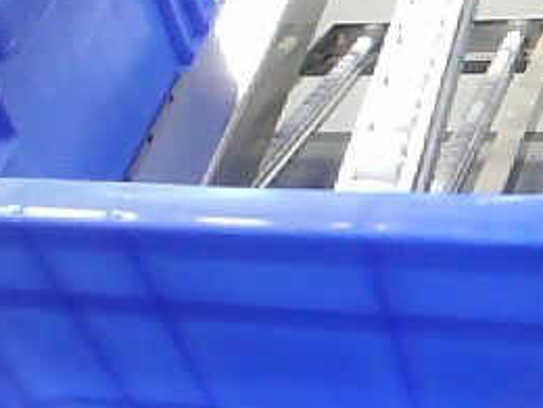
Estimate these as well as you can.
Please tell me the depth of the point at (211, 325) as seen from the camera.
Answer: About 26.1 centimetres
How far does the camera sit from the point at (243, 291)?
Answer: About 24.7 centimetres
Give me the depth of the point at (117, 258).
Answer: About 25.2 centimetres
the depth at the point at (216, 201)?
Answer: About 23.9 centimetres
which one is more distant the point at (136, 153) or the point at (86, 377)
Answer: The point at (136, 153)
